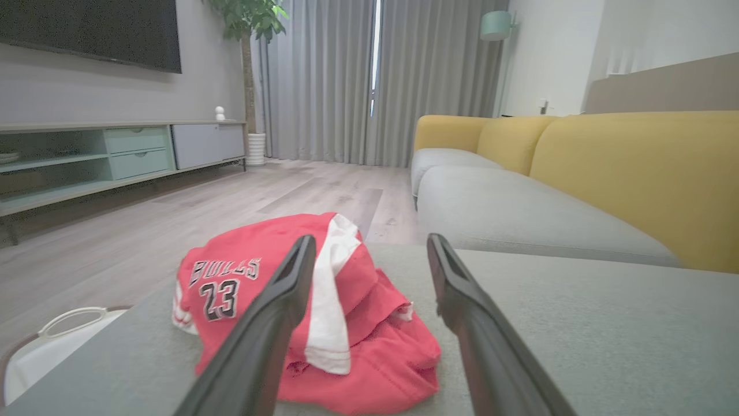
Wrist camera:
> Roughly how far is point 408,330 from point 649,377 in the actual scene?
0.22 metres
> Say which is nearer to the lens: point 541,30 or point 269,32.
point 541,30
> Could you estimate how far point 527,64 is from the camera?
2.48 metres
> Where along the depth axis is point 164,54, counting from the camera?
2.04 metres
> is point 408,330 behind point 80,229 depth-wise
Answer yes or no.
no
